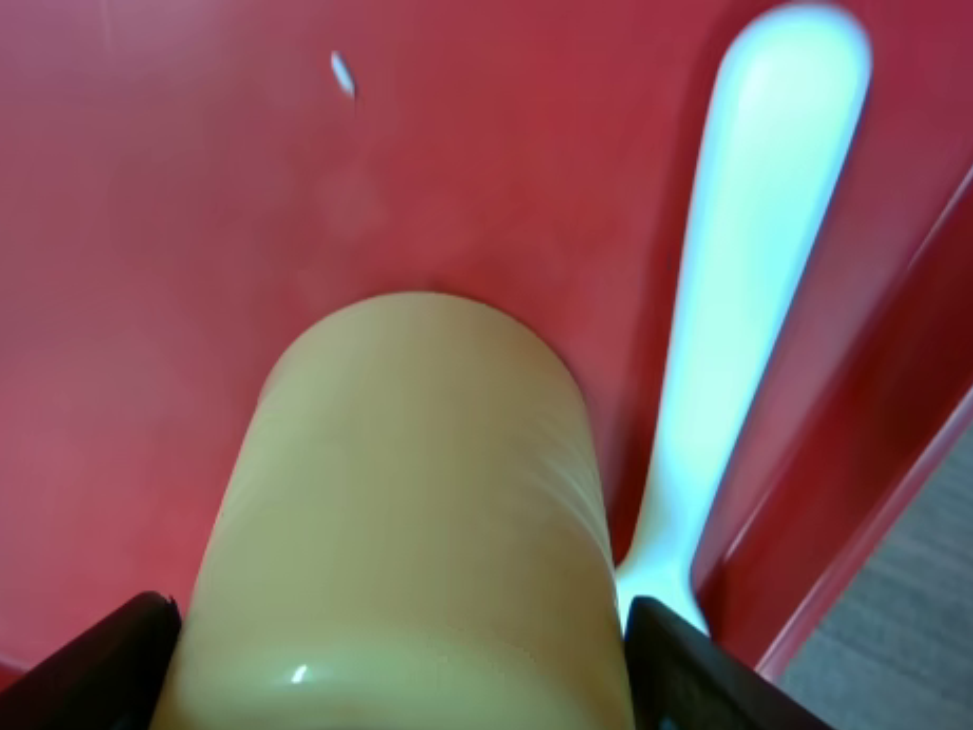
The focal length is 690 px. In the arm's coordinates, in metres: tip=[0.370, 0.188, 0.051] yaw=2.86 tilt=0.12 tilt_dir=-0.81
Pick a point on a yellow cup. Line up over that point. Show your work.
Yellow cup: at (404, 631)
Going straight down, the gripper lands at: (423, 438)
Error right in the image ≈ 0.004 m
Error up in the image ≈ 0.020 m, ignoring height (the point only appears below the landing spot because of the viewpoint)
Image right, in the arm's axes = (cos(yaw), sin(yaw)) = (cos(2.86), sin(2.86)) = (-0.961, 0.278)
Image up, in the arm's axes = (-sin(yaw), cos(yaw)) = (-0.278, -0.961)
Move = error right * image right + error up * image up = 0.004 * (-0.961, 0.278) + 0.020 * (-0.278, -0.961) = (-0.009, -0.018) m
Target = tip + move = (0.370, 0.188) + (-0.009, -0.018) = (0.361, 0.170) m
Length of the move = sqrt((-0.009)^2 + (-0.018)^2) = 0.02012 m
Lined up before the move (within 0.02 m)? 0.02012 >= 0.02, so no
